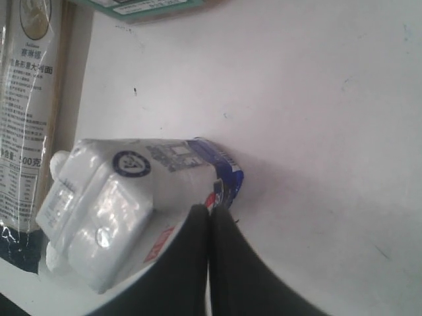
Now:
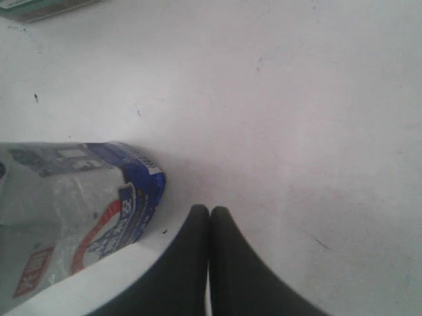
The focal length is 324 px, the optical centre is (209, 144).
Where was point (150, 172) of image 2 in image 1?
[233, 170]
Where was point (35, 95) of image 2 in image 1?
[135, 89]
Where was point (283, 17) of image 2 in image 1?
[374, 44]
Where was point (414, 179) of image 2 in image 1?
out of view
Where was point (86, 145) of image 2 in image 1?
[186, 142]
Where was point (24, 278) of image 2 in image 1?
[153, 249]
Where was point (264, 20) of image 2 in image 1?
[355, 45]
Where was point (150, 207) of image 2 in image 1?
[230, 199]
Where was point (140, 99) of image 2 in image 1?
[227, 103]
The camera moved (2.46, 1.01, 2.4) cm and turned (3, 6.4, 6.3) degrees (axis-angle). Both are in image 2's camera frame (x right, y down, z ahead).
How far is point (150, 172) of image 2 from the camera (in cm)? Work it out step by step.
Match in image 1: (233, 170)
Lens distortion: small
With the camera's turn undone = (233, 170) rotated by (-3, -6.4, -6.3) degrees = (201, 186)
Shift in x = 201 - 150 = 51 px
Pixels from centre = 201 - 209 = -8 px
Depth = (focal length * move right - pixels from centre * move ahead) / shift = (324 * 2.46 - (-8) * 2.4) / 51 = (797.04 - (-19.2)) / 51 = 816.24 / 51 = 16.0 cm
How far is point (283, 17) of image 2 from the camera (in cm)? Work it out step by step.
Match in image 1: (374, 44)
Lens distortion: small
With the camera's turn undone = (374, 44) rotated by (-3, -6.4, -6.3) degrees = (319, 52)
Shift in x = 319 - 283 = 36 px
Pixels from centre = 319 - 209 = 110 px
Depth = (focal length * move right - pixels from centre * move ahead) / shift = (324 * 2.46 - 110 * 2.4) / 36 = (797.04 - 264) / 36 = 533.04 / 36 = 14.8 cm
